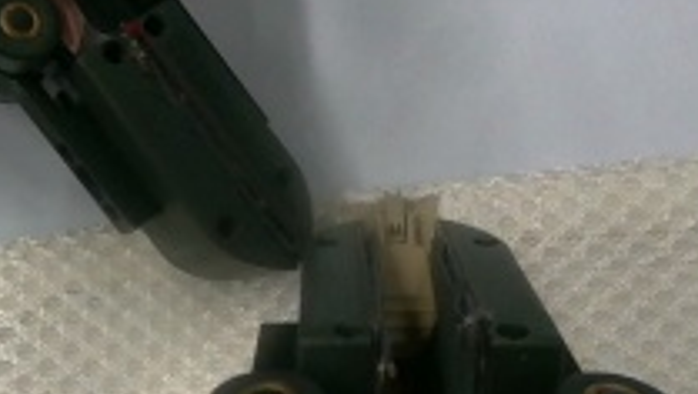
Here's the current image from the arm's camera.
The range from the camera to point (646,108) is 13.0cm.
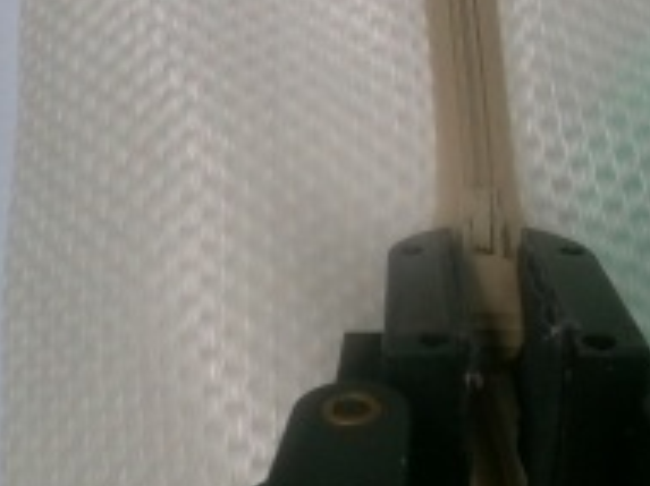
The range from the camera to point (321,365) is 11.5cm.
